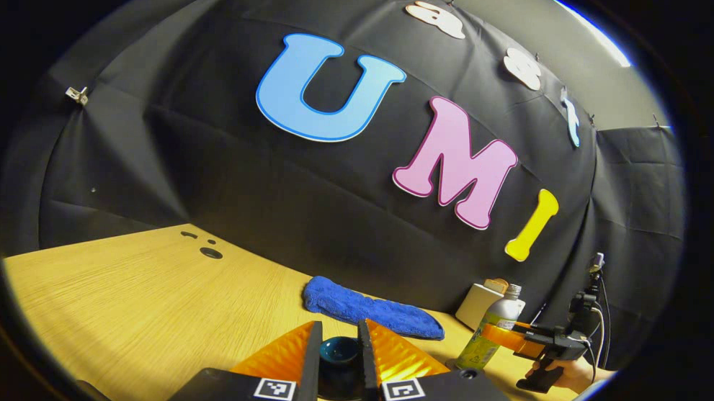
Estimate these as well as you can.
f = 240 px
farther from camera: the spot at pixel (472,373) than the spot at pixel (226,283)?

No

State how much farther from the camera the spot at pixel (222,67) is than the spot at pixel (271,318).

Around 154 millimetres deeper.

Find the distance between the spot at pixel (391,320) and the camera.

Depth: 433 millimetres.

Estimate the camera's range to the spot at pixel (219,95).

Roughly 480 millimetres from the viewpoint.

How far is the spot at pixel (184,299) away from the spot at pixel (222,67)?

~641 millimetres

